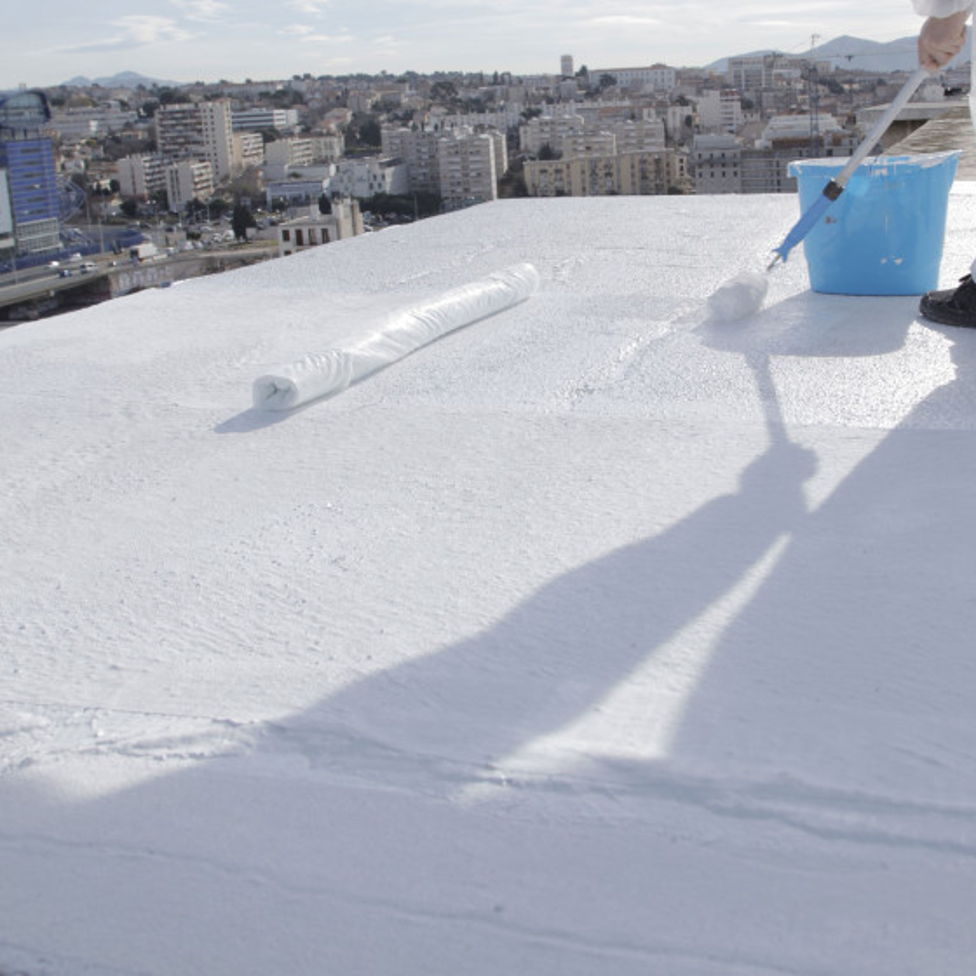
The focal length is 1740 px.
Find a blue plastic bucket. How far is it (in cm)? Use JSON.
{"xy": [877, 223], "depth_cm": 350.9}
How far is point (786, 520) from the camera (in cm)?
246.8
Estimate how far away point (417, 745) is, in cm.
209.2
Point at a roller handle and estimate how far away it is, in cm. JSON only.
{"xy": [849, 168], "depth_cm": 339.4}
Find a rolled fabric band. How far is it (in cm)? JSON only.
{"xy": [393, 340], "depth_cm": 325.5}
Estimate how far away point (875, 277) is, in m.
3.530
